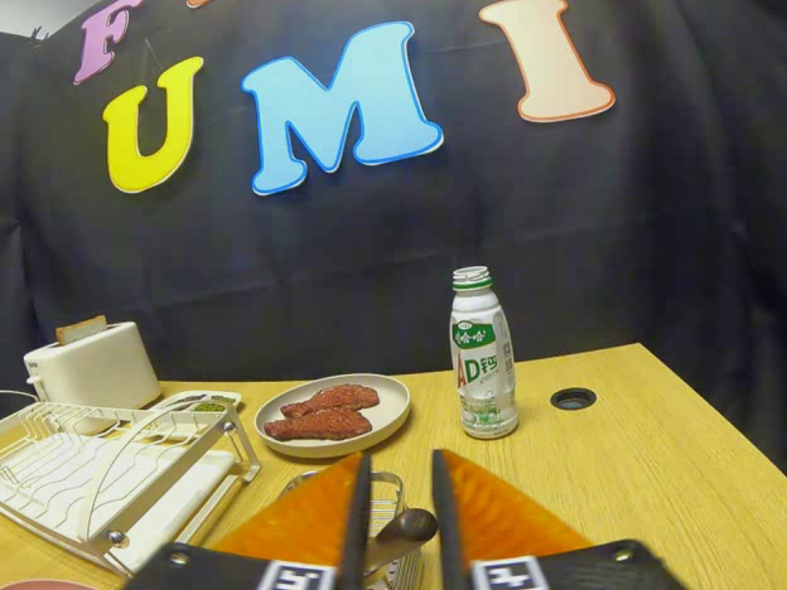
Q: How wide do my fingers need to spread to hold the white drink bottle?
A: 0.061 metres
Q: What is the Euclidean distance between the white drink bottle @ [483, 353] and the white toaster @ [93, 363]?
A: 0.591 metres
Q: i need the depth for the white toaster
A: 0.517 metres
